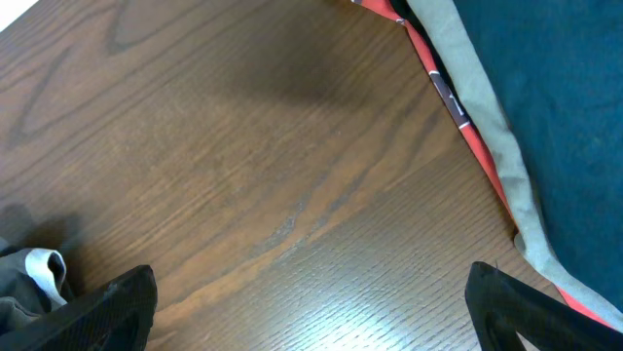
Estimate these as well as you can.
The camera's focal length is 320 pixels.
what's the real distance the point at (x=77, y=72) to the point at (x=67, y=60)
1.7 cm

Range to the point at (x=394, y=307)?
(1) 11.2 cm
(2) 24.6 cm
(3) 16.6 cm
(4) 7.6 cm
(2) 24.6 cm

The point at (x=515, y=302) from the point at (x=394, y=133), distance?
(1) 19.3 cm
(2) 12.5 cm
(1) 19.3 cm

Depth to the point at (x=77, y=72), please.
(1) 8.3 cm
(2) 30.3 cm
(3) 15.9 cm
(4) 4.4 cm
(2) 30.3 cm

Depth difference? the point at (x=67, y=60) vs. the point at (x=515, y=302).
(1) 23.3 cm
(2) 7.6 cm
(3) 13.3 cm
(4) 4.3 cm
(1) 23.3 cm

